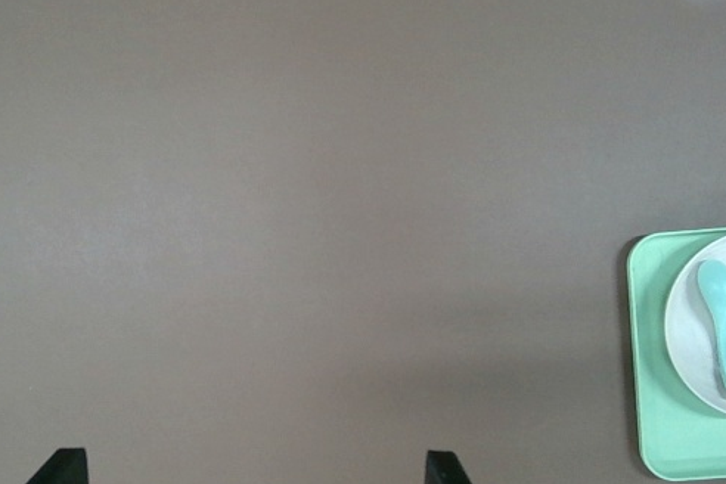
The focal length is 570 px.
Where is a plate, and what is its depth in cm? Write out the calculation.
Position in the image: (689, 328)
Opposite edges: (711, 244), (711, 406)
Size in the image = 406 - 244 = 162 px
Real size ~ 17.0 cm
Distance from the camera = focal length * real size / size in the image = 570 * 17.0 / 162 = 59.8 cm
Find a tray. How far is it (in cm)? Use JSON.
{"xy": [689, 441], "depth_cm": 60.5}
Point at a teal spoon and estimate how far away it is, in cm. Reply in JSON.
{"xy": [716, 279], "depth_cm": 58.7}
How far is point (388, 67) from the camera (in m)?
0.61
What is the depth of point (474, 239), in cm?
61.3
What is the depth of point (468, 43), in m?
0.61
